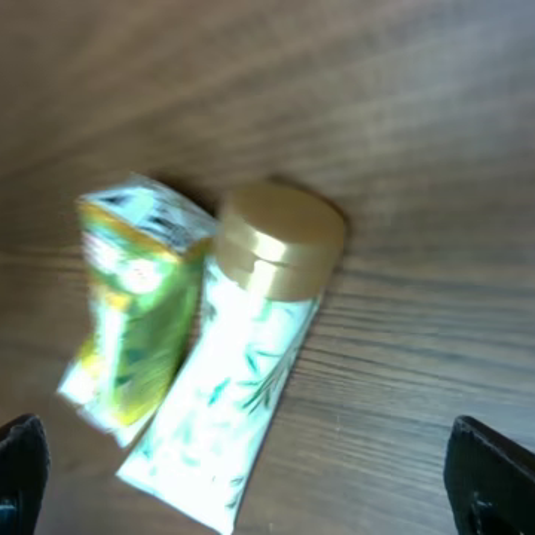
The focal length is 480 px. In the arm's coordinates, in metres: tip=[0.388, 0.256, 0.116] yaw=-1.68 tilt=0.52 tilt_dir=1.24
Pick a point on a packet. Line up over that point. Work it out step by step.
Packet: at (147, 228)
Spot straight below the gripper: (391, 269)
Error right in the picture: about -0.090 m
Error up in the picture: about 0.014 m
Picture right, in the arm's axes = (cos(yaw), sin(yaw)) = (cos(-1.68), sin(-1.68)) = (-0.109, -0.994)
Picture up, in the arm's axes = (-sin(yaw), cos(yaw)) = (0.994, -0.109)
Move = error right * picture right + error up * picture up = -0.090 * (-0.109, -0.994) + 0.014 * (0.994, -0.109) = (0.024, 0.088) m
Goal = tip + move = (0.388, 0.256) + (0.024, 0.088) = (0.412, 0.344) m
Length of the move = sqrt(0.024^2 + 0.088^2) = 0.091 m
Lined up already (within 0.02 m)? 0.091 >= 0.02, so no
